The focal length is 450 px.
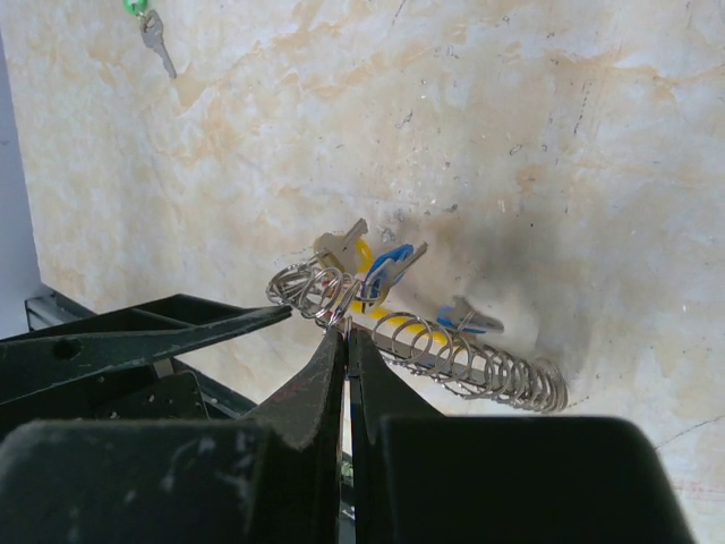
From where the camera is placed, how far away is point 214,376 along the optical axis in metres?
0.40

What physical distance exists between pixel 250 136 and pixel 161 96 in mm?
105

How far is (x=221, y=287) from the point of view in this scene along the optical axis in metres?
0.36

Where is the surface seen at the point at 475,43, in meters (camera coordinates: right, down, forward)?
(0.054, -0.110, 0.209)

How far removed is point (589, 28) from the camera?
0.18m

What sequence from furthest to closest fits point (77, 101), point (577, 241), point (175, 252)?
point (77, 101) → point (175, 252) → point (577, 241)

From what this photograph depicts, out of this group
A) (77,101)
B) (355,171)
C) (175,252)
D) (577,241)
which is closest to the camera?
(577,241)

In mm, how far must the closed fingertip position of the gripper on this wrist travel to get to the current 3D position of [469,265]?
108

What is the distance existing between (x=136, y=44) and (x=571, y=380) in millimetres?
394

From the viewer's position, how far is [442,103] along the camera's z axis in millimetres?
224

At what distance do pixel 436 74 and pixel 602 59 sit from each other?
7.5 cm

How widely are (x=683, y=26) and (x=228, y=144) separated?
0.871ft

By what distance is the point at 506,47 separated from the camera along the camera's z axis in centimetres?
20.1

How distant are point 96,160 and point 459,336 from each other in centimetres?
39.0

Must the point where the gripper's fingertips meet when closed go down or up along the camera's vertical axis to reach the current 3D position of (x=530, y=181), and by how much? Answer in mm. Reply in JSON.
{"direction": "up", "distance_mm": 64}

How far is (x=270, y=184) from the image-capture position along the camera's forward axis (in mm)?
304

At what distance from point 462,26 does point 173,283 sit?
313 millimetres

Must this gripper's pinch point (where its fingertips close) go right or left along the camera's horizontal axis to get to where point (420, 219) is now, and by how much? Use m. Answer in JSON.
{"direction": "right", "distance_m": 0.036}

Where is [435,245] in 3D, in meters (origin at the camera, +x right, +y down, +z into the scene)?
(0.040, -0.017, 0.244)

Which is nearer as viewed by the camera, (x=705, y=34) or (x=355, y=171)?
(x=705, y=34)

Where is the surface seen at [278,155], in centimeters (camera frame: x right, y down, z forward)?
(-5.6, -7.9, 29.4)

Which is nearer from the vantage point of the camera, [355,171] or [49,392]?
[49,392]

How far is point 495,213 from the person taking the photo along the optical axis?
0.22 meters

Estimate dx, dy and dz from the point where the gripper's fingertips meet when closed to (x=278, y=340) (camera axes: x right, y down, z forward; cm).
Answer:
(-6.0, 2.9, 18.6)

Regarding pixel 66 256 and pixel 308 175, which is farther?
pixel 66 256

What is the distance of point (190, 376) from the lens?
0.730 ft

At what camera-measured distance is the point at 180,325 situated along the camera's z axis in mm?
182
